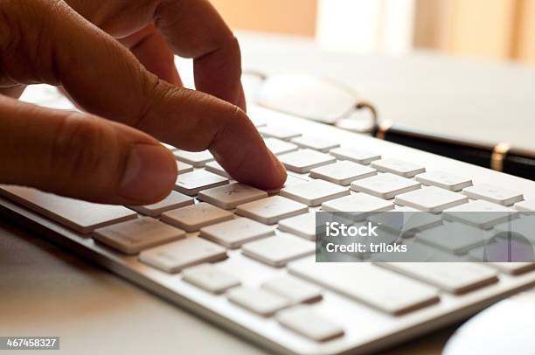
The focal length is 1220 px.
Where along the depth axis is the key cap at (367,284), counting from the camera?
29.0 cm
